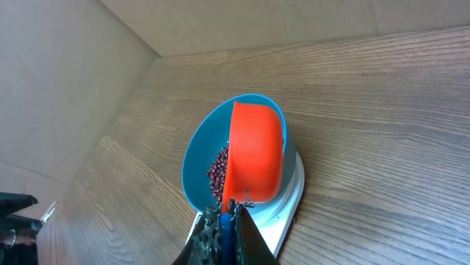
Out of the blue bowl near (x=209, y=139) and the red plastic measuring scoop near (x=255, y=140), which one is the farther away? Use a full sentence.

As for the blue bowl near (x=209, y=139) and the red plastic measuring scoop near (x=255, y=140), the farther away is the blue bowl.

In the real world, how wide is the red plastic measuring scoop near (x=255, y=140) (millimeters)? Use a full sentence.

The width across the red plastic measuring scoop near (x=255, y=140) works out to 30 mm.

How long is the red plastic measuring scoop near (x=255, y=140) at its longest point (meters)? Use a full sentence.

The longest side of the red plastic measuring scoop near (x=255, y=140) is approximately 0.055 m.

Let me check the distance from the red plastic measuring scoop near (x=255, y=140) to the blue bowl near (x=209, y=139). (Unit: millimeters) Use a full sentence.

A straight line from the red plastic measuring scoop near (x=255, y=140) to the blue bowl near (x=209, y=139) would be 257 mm long.

